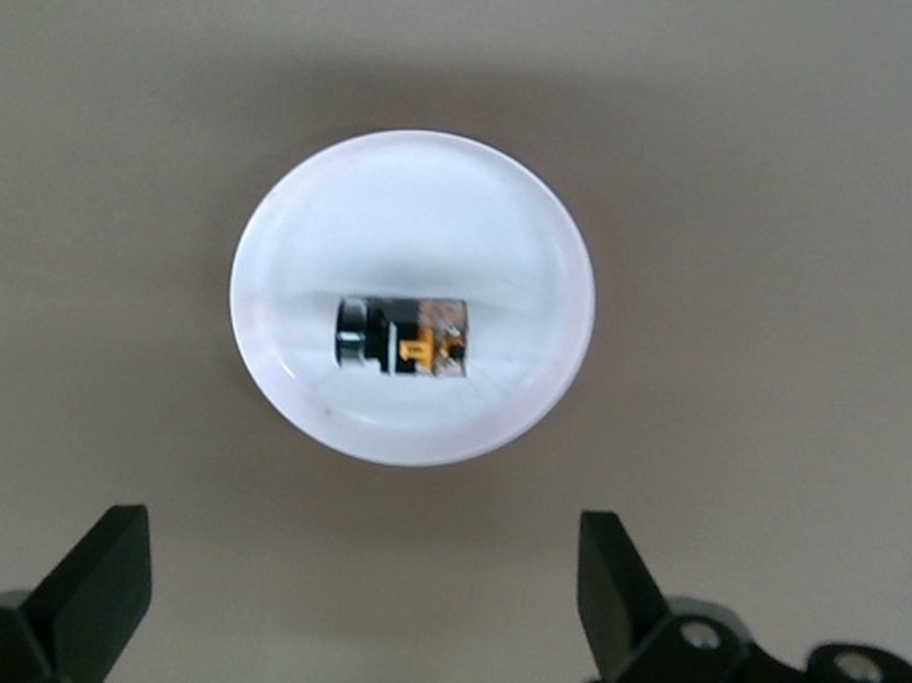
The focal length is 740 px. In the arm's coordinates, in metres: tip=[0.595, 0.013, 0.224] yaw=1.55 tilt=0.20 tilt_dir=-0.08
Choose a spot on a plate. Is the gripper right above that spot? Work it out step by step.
Plate: at (415, 214)
Where the gripper would land: (398, 242)
Error right in the picture ≈ 0.009 m
Error up in the picture ≈ 0.014 m
Picture right, in the arm's axes = (cos(yaw), sin(yaw)) = (cos(1.55), sin(1.55)) = (0.021, 1.000)
Picture up, in the arm's axes = (-sin(yaw), cos(yaw)) = (-1.000, 0.021)
Move = error right * picture right + error up * picture up = 0.009 * (0.021, 1.000) + 0.014 * (-1.000, 0.021) = (-0.014, 0.009) m
New position = tip + move = (0.595, 0.013) + (-0.014, 0.009) = (0.581, 0.022) m
Distance to move = sqrt((-0.014)^2 + 0.009^2) = 0.017 m
Lined up (within 0.02 m)? 0.017 < 0.02, so yes
